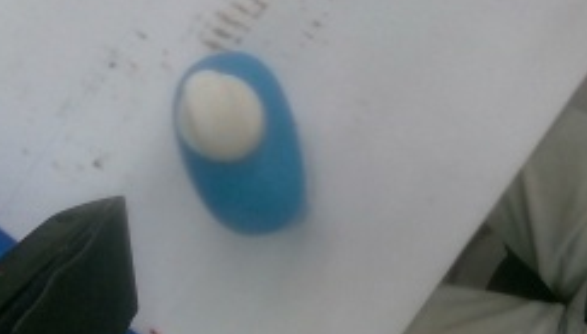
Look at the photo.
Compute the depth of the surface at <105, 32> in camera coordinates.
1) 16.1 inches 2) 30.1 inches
1)

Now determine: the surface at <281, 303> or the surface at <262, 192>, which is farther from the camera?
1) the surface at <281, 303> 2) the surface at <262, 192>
1)

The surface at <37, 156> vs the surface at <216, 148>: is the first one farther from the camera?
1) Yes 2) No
1)

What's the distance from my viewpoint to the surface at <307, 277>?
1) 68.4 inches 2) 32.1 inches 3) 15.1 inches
3)

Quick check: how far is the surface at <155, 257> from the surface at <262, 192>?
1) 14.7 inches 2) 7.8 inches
2)

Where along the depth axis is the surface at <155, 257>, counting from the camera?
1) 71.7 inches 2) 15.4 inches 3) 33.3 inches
2)

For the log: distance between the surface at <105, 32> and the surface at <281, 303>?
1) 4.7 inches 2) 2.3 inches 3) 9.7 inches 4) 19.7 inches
3)

